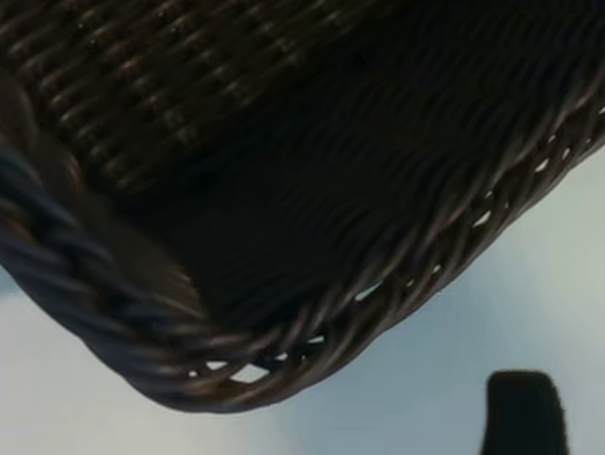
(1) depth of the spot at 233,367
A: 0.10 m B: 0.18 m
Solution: B
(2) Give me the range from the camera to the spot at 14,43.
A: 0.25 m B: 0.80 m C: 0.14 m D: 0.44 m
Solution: A
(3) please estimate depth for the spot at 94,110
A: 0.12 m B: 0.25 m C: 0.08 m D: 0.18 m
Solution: B
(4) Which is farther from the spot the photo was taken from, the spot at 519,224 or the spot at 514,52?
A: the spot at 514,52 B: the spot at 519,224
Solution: B
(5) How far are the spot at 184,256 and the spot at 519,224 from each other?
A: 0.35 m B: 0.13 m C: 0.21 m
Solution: B
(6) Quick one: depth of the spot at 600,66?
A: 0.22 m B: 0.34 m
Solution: A
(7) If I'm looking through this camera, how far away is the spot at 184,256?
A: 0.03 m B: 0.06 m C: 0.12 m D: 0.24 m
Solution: D
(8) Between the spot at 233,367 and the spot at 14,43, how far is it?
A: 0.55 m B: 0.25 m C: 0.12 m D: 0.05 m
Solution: C
